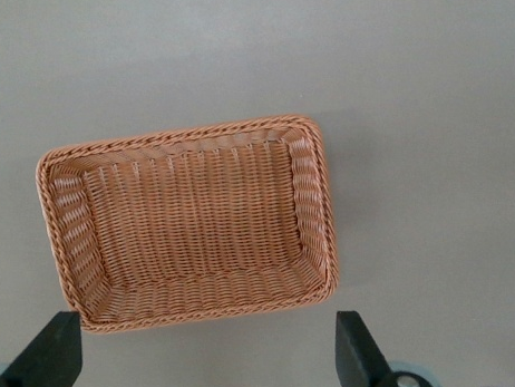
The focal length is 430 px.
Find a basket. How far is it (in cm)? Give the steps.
Location: (202, 222)
Edges: (51, 244), (330, 205)
Span in pixels = sqrt((330 - 51)^2 + (244 - 205)^2) = 282 px
Physical span: about 34.2 cm
Depth = focal length * physical span / span in pixels = 430 * 34.2 / 282 = 52.1 cm
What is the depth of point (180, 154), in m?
0.559
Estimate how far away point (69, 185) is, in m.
0.546
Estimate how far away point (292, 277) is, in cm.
57.0
